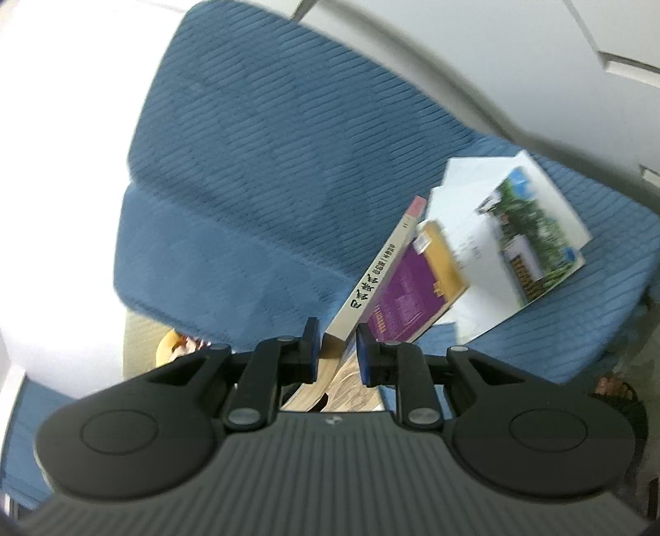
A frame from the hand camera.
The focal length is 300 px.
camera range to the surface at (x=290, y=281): 24.7 in
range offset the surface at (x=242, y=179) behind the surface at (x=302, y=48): 3.8 in
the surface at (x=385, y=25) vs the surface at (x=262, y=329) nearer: the surface at (x=385, y=25)
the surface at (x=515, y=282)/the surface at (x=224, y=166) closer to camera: the surface at (x=515, y=282)
